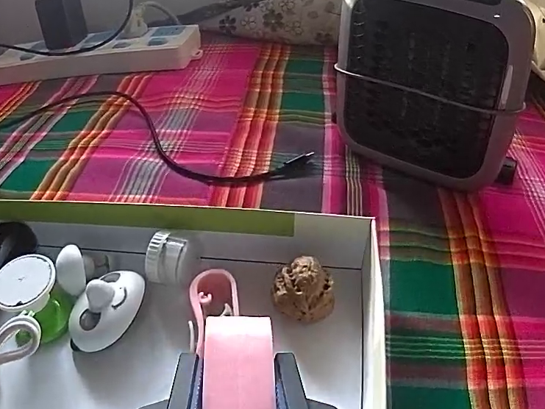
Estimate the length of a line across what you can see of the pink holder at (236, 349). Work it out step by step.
True size ≈ 1.7 cm
Edge pixels: (202, 388), (273, 382)
Size in the image = √((273 − 202)² + (388 − 382)²) = 71 px
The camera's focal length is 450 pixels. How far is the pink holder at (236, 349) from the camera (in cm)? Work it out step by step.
Depth = focal length × true size ÷ size in the image = 450 × 1.7 ÷ 71 = 10.8 cm
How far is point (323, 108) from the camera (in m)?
0.35
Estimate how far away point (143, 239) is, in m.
0.23
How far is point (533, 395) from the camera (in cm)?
16.5
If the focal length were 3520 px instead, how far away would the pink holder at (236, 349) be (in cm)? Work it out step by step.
Depth = focal length × true size ÷ size in the image = 3520 × 1.7 ÷ 71 = 84.3 cm
